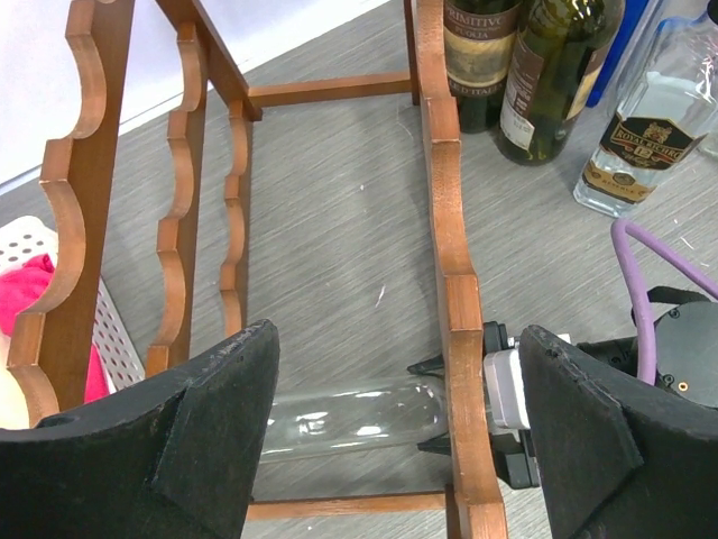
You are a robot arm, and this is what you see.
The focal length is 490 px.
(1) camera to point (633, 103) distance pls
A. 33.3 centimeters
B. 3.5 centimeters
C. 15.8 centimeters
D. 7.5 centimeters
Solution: A
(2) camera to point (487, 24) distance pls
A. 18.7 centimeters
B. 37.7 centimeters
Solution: B
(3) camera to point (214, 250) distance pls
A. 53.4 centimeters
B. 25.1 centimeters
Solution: A
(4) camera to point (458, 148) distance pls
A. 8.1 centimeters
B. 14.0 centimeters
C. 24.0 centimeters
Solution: C
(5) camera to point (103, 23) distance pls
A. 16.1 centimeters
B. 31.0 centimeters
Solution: B
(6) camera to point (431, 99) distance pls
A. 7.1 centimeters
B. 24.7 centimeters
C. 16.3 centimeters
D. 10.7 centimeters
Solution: B
